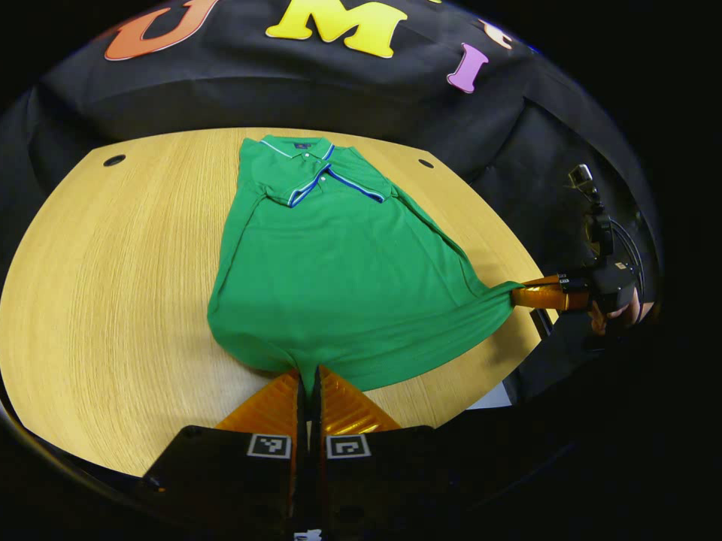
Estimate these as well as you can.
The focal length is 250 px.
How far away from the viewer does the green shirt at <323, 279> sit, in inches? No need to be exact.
10 in
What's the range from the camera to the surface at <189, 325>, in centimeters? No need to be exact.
16 cm
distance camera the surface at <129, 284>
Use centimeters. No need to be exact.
15 cm
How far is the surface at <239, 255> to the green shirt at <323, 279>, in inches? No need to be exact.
4 in
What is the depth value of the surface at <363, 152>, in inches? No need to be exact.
21 in
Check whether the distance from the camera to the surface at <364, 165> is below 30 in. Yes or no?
yes
